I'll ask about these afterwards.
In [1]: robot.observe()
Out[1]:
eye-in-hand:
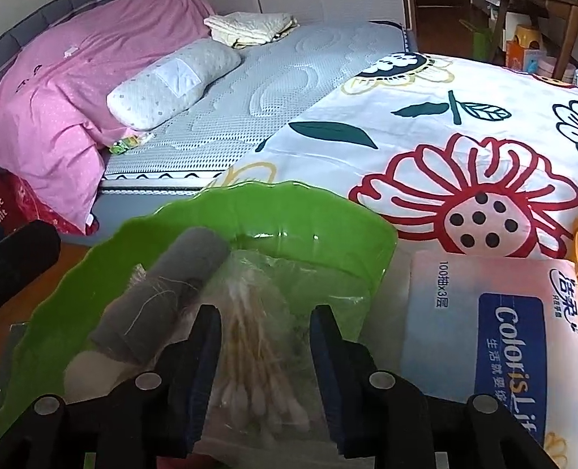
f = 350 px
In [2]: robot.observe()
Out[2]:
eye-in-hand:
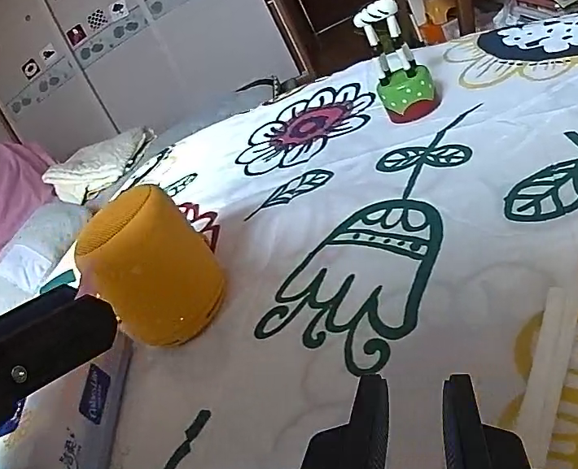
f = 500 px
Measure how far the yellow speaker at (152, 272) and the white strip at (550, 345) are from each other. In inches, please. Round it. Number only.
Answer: 8
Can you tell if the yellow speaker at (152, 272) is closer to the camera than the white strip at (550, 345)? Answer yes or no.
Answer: No
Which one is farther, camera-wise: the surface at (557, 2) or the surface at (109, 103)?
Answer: surface at (109, 103)
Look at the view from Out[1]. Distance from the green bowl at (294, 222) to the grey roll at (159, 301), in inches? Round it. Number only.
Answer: 4
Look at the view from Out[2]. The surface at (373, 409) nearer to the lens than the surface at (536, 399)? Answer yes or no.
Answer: Yes
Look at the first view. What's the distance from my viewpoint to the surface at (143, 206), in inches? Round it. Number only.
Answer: 44
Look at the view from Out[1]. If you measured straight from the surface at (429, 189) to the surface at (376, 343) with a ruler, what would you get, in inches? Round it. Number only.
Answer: 5
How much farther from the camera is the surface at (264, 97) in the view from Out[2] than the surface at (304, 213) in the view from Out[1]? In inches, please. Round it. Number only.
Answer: 75
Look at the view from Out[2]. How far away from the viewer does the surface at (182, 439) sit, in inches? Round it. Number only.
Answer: 9
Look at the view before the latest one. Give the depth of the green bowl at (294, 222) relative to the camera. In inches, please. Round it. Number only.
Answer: 9
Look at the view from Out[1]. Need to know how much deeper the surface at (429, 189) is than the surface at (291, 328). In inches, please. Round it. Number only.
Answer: 4
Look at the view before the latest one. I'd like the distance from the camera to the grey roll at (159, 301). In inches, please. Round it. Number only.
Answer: 6
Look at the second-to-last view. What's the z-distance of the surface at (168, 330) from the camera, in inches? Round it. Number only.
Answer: 6
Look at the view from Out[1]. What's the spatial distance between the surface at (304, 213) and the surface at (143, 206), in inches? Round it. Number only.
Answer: 40
